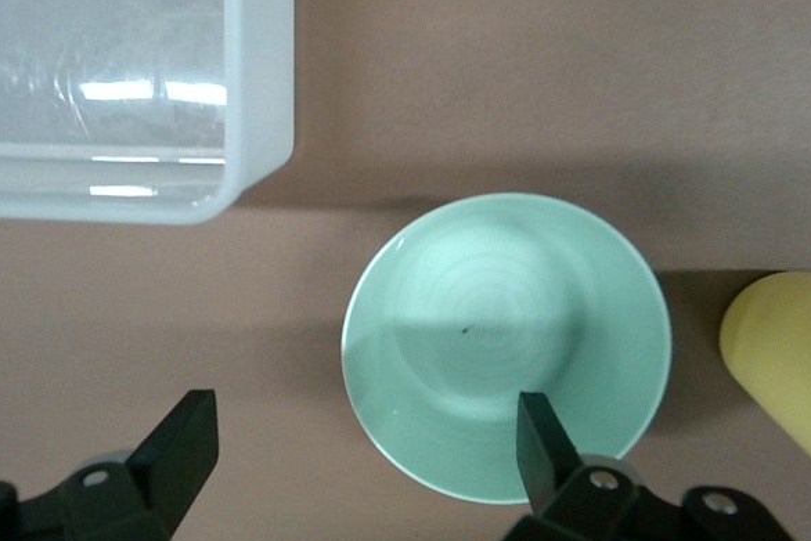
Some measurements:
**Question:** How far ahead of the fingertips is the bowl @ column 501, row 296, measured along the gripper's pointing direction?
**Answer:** 7.7 centimeters or so.

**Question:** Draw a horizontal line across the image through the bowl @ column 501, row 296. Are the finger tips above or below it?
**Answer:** The finger tips appear below the bowl @ column 501, row 296 in the image.

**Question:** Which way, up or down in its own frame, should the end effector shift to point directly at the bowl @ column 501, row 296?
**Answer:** You'd move up.

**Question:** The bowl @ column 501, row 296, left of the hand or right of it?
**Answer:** Looks like right.

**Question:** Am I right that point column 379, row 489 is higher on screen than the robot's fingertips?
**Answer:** No.

